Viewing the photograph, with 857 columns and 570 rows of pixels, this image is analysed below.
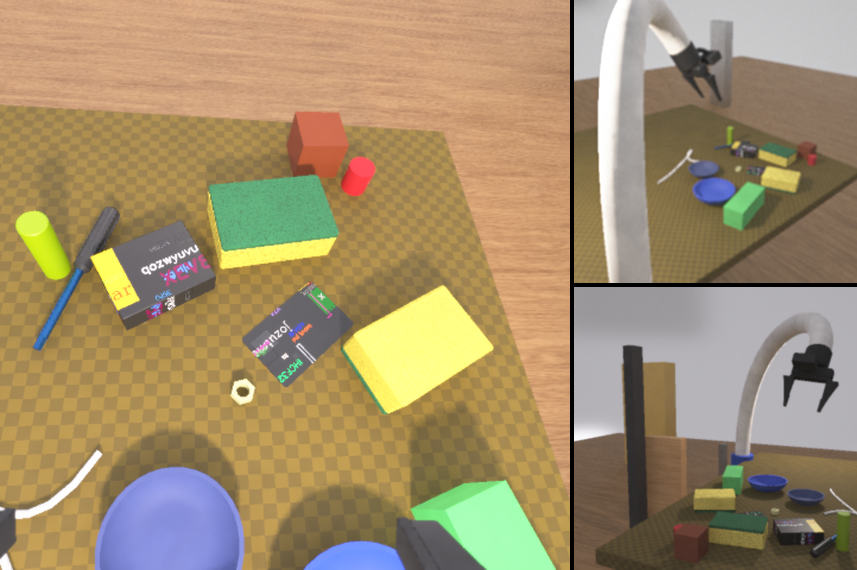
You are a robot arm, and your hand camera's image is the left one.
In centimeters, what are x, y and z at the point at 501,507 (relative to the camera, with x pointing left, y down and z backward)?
(-13.7, 14.2, -28.6)

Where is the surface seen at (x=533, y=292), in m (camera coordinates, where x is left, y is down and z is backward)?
(-0.716, 0.023, -1.311)

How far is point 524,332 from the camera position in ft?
4.074

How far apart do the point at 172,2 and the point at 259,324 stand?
1.743 m

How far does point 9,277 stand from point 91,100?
121.8 centimetres

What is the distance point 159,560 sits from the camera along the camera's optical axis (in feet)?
0.884

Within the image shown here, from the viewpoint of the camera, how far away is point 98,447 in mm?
294

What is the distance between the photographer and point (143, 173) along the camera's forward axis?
408 mm

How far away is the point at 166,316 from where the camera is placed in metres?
0.348

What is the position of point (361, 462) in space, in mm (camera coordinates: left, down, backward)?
(-56, 134, -328)

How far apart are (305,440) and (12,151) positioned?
0.377 metres

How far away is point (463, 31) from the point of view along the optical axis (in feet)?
6.174

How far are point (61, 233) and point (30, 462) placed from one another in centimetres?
18.8

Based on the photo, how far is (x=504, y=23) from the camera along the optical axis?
1.967m

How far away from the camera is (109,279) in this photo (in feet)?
1.070

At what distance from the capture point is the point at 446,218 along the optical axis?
456mm

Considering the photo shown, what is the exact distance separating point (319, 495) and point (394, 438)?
0.244 ft
